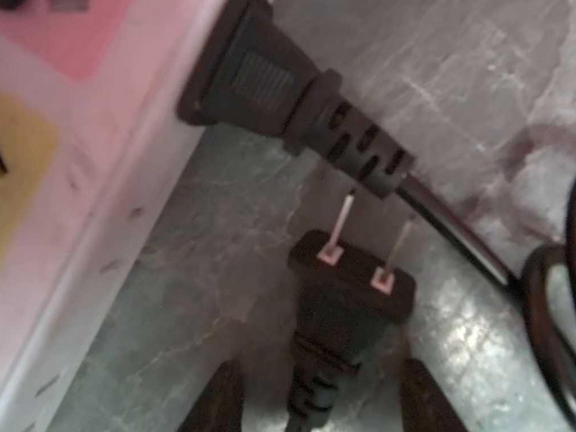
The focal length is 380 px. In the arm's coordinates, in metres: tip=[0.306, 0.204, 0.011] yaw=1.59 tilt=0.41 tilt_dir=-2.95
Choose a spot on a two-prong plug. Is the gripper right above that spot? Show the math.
Two-prong plug: at (356, 297)
Where the gripper would land: (324, 386)
Gap right in the picture: about 0.007 m
Gap up in the picture: about 0.026 m
Picture right, in the arm's axes = (cos(yaw), sin(yaw)) = (cos(1.59), sin(1.59)) = (-0.019, 1.000)
Picture up, in the arm's axes = (-sin(yaw), cos(yaw)) = (-1.000, -0.019)
Move = gap right * picture right + gap up * picture up = 0.007 * (-0.019, 1.000) + 0.026 * (-1.000, -0.019) = (-0.026, 0.007) m
Goal = tip + move = (0.306, 0.204) + (-0.026, 0.007) = (0.280, 0.211) m
Length of the move = sqrt((-0.026)^2 + 0.007^2) = 0.027 m
Lined up (within 0.02 m)? 0.027 >= 0.02, so no
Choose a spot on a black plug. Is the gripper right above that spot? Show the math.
Black plug: at (258, 87)
Where the gripper would land: (324, 386)
Gap right in the picture: about -0.012 m
Gap up in the picture: about 0.066 m
Picture right, in the arm's axes = (cos(yaw), sin(yaw)) = (cos(1.59), sin(1.59)) = (-0.019, 1.000)
Picture up, in the arm's axes = (-sin(yaw), cos(yaw)) = (-1.000, -0.019)
Move = gap right * picture right + gap up * picture up = -0.012 * (-0.019, 1.000) + 0.066 * (-1.000, -0.019) = (-0.066, -0.013) m
Goal = tip + move = (0.306, 0.204) + (-0.066, -0.013) = (0.240, 0.191) m
Length of the move = sqrt((-0.066)^2 + (-0.013)^2) = 0.067 m
Lined up (within 0.02 m)? 0.067 >= 0.02, so no
